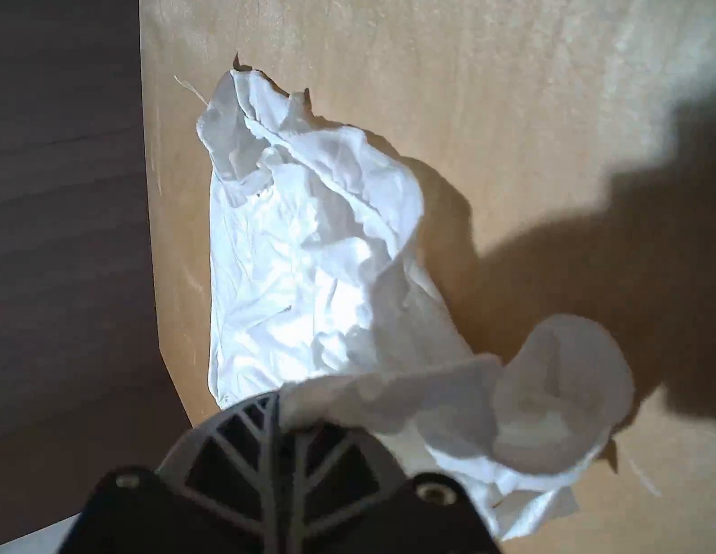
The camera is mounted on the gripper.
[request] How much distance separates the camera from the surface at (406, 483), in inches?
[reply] 3.2
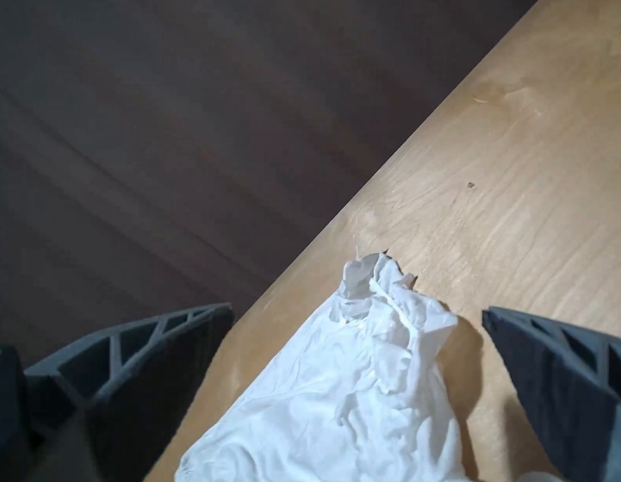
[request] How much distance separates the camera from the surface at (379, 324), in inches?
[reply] 9.7
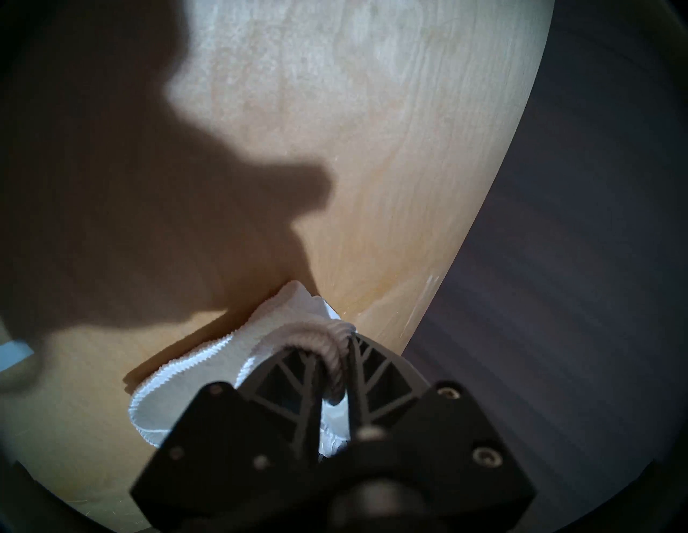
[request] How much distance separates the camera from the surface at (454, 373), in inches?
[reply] 41.8
